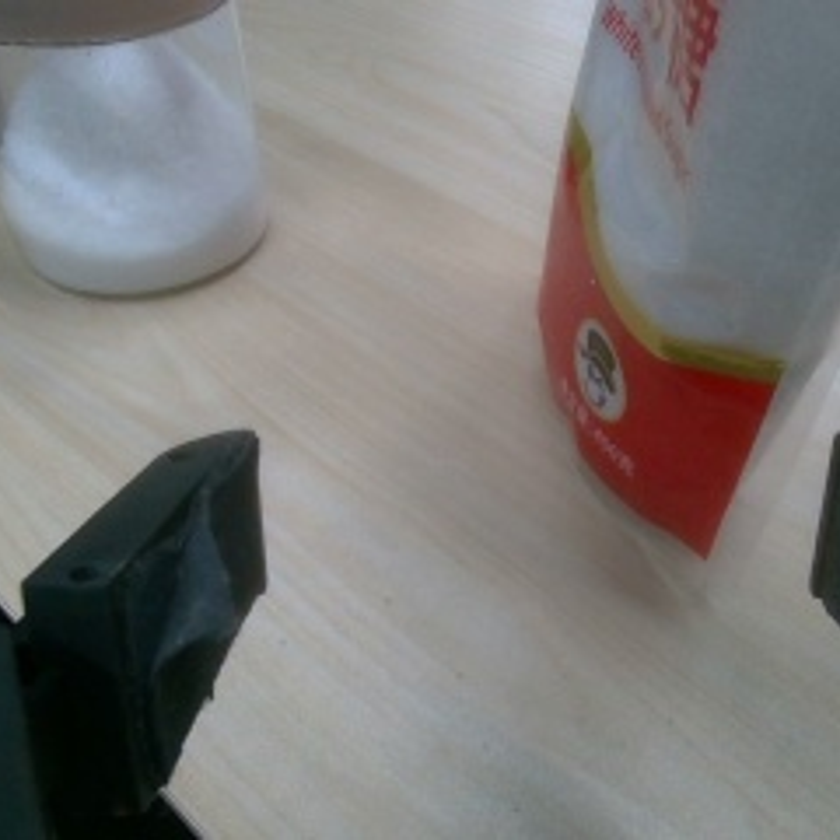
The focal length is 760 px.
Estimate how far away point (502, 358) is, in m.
0.22
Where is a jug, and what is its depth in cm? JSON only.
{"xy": [89, 89], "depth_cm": 18.7}
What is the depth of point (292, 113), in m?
0.32
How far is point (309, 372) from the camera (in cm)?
21.3
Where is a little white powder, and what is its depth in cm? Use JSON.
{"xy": [131, 183], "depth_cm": 20.8}
